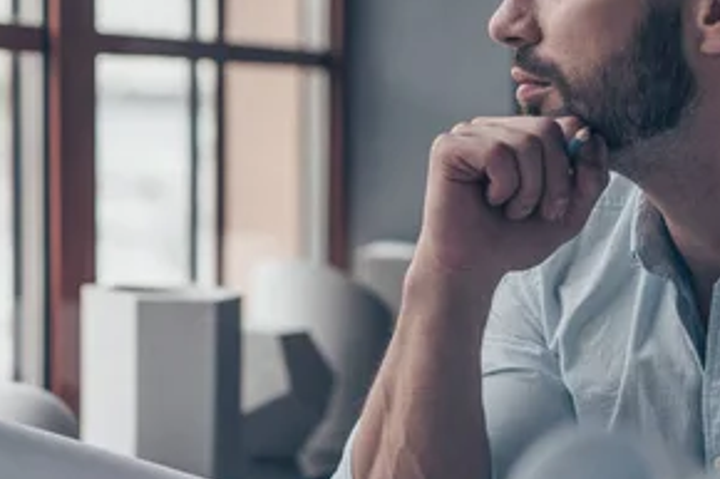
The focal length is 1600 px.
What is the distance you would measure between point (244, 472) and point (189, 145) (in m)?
0.68

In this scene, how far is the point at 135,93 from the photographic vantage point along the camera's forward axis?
90.4 inches

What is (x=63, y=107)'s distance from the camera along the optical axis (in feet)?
6.83

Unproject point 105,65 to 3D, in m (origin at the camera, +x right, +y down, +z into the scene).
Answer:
(-0.35, -0.24, 2.20)

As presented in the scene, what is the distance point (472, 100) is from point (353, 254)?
1.16ft

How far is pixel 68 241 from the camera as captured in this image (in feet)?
6.92

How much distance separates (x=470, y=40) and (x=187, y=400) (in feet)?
3.63

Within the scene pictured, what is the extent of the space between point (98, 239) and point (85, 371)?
35cm

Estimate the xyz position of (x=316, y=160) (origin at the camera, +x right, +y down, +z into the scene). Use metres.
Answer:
(-0.08, -0.14, 2.82)

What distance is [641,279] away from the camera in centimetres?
141

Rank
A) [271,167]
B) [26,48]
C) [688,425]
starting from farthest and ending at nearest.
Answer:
[271,167] → [26,48] → [688,425]

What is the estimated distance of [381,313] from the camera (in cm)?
236

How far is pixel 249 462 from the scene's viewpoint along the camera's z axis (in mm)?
2054

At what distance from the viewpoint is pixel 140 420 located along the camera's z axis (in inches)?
71.6

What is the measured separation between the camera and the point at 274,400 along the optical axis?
2.08 m

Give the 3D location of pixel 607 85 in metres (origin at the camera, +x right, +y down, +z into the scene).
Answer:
(0.21, -0.13, 1.38)

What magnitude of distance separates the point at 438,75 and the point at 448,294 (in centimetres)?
145

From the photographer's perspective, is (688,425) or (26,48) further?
(26,48)

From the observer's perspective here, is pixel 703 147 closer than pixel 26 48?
Yes

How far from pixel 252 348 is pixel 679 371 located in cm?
86

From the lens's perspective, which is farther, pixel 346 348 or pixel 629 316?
pixel 346 348

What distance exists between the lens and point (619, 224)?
57.3 inches

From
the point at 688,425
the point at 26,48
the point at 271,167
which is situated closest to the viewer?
the point at 688,425
